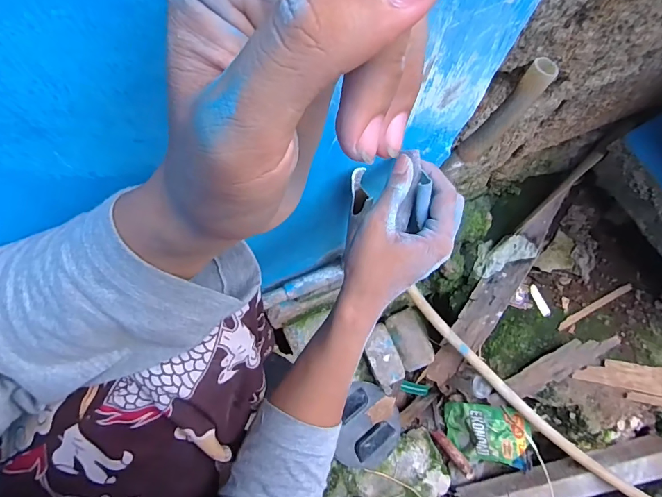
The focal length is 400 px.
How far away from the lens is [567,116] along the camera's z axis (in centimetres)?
51.7

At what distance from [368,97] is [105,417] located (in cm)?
27.9

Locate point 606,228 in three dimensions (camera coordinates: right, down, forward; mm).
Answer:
(489, -35, 712)

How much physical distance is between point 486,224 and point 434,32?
519 millimetres

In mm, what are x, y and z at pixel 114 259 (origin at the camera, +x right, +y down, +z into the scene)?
(-94, 5, 174)

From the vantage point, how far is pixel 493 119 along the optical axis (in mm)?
373

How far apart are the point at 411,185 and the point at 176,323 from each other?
208 mm

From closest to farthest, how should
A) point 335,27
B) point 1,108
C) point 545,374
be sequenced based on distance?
point 335,27 → point 1,108 → point 545,374

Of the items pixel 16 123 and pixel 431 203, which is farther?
pixel 431 203

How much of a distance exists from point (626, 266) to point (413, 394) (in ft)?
1.486

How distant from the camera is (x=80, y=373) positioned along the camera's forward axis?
237mm

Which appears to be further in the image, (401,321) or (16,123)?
(401,321)

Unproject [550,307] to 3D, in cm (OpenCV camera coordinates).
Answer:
(38.2, 10.2, 69.9)

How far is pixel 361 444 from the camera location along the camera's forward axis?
2.225ft

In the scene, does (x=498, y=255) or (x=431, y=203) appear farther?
(x=498, y=255)

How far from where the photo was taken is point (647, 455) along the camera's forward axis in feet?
2.121

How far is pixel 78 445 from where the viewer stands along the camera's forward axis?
282 mm

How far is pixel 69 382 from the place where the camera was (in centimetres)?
23.5

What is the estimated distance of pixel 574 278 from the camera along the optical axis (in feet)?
2.310

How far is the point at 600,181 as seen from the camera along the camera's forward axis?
68.1 cm

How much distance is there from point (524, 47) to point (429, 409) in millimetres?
651

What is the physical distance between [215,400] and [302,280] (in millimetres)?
329

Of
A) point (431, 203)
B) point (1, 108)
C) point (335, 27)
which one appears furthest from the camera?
point (431, 203)
